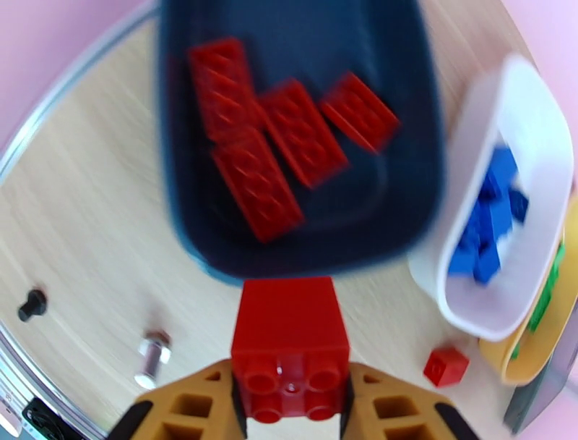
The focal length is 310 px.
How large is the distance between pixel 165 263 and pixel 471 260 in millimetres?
234

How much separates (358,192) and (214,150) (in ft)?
0.362

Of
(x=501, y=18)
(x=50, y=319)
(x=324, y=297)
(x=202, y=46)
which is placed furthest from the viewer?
(x=501, y=18)

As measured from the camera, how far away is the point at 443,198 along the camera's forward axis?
17.0 cm

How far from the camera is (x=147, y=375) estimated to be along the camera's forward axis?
170 mm

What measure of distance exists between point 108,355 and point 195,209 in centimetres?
16.3

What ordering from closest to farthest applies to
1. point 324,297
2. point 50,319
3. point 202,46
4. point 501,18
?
point 324,297, point 202,46, point 50,319, point 501,18

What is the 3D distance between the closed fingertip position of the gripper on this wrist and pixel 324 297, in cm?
2.8

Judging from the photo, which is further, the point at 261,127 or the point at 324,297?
the point at 261,127

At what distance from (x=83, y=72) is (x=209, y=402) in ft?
0.796

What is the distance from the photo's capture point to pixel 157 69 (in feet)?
0.406

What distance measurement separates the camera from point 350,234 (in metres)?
0.211

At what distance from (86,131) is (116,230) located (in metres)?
0.080

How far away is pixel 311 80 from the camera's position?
203 mm

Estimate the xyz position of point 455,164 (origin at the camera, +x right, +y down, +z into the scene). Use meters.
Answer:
(0.129, -0.049, 0.209)

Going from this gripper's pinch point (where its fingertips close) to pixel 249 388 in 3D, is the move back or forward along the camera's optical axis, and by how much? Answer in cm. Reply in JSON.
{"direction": "back", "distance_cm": 2.0}

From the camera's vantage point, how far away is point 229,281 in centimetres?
15.2

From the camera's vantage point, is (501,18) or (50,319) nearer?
(50,319)

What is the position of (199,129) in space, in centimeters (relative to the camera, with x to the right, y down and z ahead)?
(-6.1, -6.4, 18.8)

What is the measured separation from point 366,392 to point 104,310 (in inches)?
8.60

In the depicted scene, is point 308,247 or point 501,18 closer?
point 308,247

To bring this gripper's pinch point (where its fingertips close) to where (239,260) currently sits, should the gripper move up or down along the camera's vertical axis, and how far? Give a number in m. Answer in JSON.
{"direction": "up", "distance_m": 0.029}

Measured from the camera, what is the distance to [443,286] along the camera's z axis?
18.4 cm

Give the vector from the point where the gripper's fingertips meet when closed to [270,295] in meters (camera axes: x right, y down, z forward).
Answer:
(-0.009, -0.027, 0.003)

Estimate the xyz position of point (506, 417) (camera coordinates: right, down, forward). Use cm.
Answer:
(43.0, 38.1, 37.9)

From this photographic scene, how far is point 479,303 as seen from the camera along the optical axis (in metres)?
0.268

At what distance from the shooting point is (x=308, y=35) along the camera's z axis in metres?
0.195
